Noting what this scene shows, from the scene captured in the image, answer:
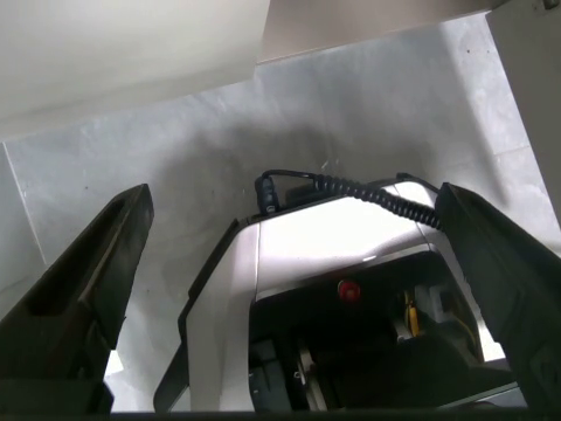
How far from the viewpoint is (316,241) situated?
18.80 inches

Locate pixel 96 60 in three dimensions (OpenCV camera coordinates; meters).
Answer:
(-0.147, -0.120, 0.300)

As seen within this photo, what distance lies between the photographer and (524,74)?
0.580 metres

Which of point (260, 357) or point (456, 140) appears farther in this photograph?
point (456, 140)

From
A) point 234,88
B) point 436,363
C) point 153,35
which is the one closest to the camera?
point 153,35

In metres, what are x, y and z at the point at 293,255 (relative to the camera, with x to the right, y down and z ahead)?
(0.016, 0.056, 0.479)

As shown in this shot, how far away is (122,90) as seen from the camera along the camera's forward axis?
16.12 inches

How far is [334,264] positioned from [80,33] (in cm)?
36.7

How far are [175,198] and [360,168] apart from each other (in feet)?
1.138

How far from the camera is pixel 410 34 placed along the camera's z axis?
69.8 cm

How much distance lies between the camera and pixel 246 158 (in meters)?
0.696

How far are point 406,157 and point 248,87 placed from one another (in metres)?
0.321

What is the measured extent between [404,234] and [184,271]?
416mm

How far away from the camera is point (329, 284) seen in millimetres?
492

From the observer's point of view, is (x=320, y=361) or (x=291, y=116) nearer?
(x=320, y=361)

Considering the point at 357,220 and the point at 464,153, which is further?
the point at 464,153

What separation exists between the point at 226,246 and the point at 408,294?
262mm

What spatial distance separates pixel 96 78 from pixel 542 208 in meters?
0.822

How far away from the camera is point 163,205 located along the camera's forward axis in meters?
0.686

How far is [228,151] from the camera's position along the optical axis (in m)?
0.690

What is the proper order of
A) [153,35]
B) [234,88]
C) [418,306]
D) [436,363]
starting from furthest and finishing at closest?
[234,88]
[418,306]
[436,363]
[153,35]

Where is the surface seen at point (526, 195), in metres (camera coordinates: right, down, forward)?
(0.486, -0.029, 0.762)

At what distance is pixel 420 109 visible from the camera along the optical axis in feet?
2.356
